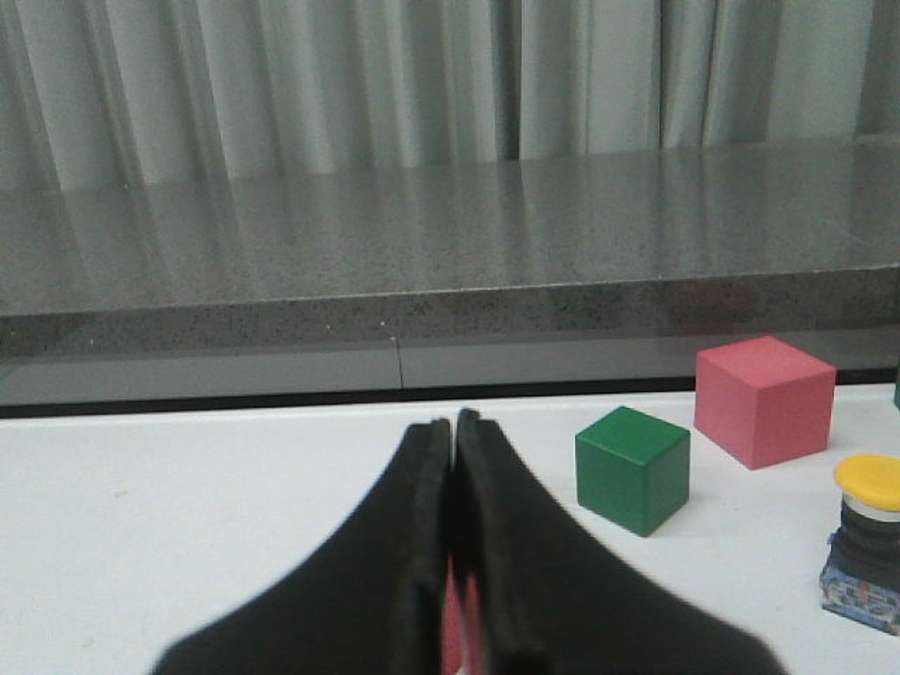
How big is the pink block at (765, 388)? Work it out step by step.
Actual size ≈ 9.3 cm
Edge pixels: (763, 466), (767, 337)
Size in the image = sqrt((767 - 763)^2 + (466 - 337)^2) = 129 px
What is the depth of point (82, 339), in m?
0.578
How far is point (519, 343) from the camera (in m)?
0.562
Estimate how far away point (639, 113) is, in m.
1.098
